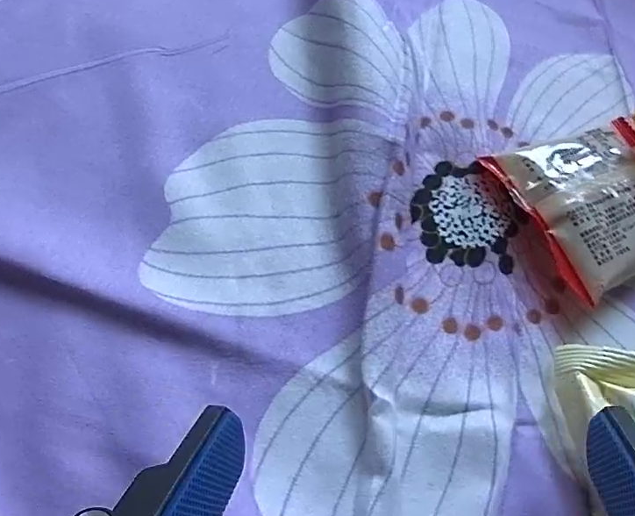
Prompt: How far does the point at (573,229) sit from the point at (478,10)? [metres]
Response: 0.138 metres.

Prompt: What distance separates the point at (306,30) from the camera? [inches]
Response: 8.7 inches.

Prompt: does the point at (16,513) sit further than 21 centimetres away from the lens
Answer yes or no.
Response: No.

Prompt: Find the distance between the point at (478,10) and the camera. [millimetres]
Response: 250 millimetres.

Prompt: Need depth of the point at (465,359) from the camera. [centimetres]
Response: 16.6 centimetres.

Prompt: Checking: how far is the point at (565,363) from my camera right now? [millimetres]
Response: 159 millimetres.

